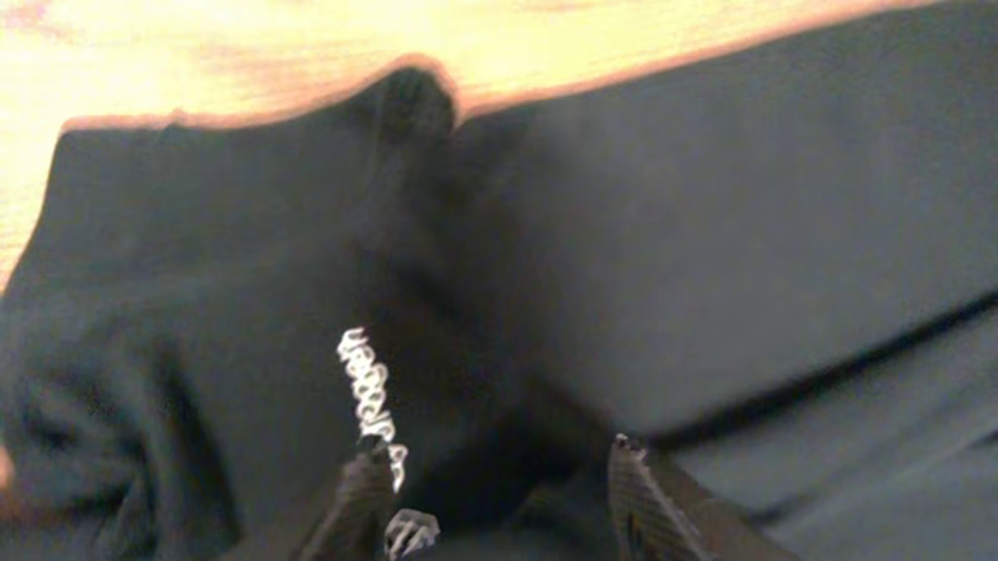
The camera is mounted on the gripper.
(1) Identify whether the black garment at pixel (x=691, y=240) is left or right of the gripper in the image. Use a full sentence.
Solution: Relative to the gripper, the black garment at pixel (x=691, y=240) is on the right.
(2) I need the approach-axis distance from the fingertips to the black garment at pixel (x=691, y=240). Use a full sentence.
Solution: For the fingertips to be even with the black garment at pixel (x=691, y=240), the arm must advance 14.1 cm.
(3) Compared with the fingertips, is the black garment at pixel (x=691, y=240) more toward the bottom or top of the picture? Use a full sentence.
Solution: The black garment at pixel (x=691, y=240) is closer to the top edge than the fingertips.
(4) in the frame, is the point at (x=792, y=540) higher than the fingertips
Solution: No.
